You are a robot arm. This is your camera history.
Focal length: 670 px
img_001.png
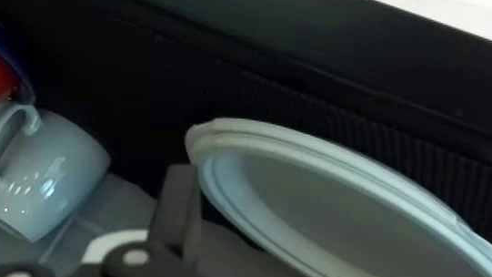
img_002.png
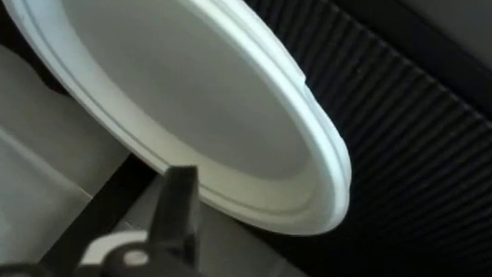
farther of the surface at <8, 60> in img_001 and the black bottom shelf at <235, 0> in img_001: The surface at <8, 60> in img_001.
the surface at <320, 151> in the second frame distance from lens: 10.5 inches.
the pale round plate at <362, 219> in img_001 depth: 15.7 inches.
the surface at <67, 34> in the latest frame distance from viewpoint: 15.3 inches.
